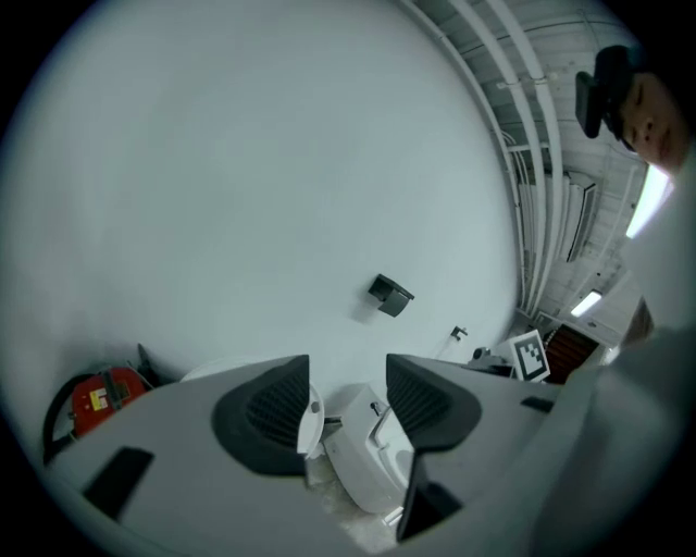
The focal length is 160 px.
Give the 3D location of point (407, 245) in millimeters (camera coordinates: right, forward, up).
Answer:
(262, 704, 141)

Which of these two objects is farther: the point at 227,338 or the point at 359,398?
the point at 359,398

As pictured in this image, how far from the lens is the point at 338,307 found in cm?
66.1

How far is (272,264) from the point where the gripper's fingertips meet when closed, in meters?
0.474

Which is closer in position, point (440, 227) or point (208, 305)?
point (208, 305)

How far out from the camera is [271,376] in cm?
6.6

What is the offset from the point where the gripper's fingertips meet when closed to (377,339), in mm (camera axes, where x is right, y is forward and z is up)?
(148, 724, -283)

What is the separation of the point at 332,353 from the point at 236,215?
673mm

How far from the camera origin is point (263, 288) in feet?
1.678

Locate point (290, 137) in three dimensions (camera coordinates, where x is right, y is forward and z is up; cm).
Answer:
(-17.2, 38.8, 41.6)

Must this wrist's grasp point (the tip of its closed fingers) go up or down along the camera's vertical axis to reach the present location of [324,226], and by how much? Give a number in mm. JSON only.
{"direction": "up", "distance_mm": 220}

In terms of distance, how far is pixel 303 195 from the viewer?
0.468 metres

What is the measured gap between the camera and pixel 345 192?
51.5cm

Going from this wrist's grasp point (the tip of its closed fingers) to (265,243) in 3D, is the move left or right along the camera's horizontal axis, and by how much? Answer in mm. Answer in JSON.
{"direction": "left", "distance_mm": 263}

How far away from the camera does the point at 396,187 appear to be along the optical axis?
587 mm

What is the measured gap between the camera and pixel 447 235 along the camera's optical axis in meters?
0.808

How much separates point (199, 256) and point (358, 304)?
1.986ft

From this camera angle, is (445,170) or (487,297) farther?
(487,297)

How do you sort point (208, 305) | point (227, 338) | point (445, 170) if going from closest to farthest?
point (208, 305) → point (227, 338) → point (445, 170)

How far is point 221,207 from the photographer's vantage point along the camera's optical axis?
38.0cm

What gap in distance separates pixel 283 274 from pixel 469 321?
5.578 ft

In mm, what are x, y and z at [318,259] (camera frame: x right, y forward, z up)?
(-105, 558, 60)

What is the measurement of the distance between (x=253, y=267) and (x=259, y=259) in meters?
0.030

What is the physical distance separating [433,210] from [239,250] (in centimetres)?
81.7

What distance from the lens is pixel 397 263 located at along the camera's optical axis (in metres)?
0.715

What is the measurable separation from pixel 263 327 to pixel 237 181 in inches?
19.43

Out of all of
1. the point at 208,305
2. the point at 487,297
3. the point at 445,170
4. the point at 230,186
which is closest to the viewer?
the point at 230,186
